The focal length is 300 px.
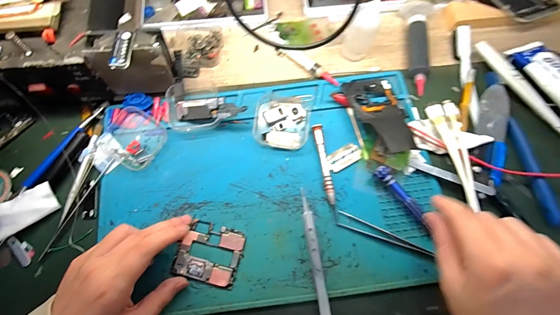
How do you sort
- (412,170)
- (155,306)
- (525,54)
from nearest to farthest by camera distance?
(155,306) → (412,170) → (525,54)

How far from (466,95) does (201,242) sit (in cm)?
35.9

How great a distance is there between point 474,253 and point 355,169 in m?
0.143

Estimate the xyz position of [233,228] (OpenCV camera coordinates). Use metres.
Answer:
(-0.051, 0.077, 0.328)

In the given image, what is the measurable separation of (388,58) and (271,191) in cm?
24.3

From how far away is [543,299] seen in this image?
0.721ft

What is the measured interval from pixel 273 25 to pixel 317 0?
81 millimetres

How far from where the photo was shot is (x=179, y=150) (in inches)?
13.97

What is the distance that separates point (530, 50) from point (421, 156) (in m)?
0.204

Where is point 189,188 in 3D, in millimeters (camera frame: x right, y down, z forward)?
(-104, 36, 342)

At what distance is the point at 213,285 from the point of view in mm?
308

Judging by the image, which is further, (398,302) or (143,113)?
(143,113)

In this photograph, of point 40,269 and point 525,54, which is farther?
point 525,54

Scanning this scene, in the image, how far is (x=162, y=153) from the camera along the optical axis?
35.1 cm

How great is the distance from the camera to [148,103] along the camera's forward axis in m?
0.363

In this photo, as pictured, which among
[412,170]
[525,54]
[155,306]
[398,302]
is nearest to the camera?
[155,306]

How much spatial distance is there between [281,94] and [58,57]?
0.818ft

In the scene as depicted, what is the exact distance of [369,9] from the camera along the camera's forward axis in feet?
1.161

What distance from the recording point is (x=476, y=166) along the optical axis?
0.360 metres

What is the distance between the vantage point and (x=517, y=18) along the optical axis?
423 mm

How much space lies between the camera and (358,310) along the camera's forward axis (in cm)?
30.7

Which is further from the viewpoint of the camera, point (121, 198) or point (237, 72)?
point (237, 72)

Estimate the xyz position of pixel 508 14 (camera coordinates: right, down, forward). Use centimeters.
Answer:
(29.9, -18.9, 42.3)
